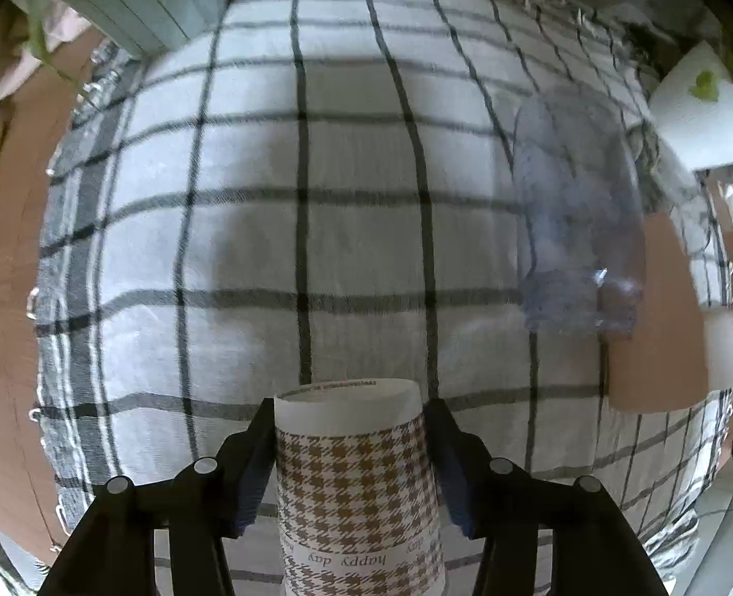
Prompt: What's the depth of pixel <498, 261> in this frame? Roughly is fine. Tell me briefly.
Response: 16 cm.

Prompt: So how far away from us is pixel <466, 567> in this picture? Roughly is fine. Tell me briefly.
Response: 14 cm.

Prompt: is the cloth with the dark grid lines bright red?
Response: no, the cloth is white with dark grey or black lines.

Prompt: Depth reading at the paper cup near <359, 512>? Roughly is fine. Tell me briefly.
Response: Maybe 8 cm.

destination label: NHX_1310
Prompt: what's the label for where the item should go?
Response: it should go to NHX_1310.

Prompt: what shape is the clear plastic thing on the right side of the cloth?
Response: roughly cylindrical

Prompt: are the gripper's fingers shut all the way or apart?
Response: they're apart, with a cup between them.

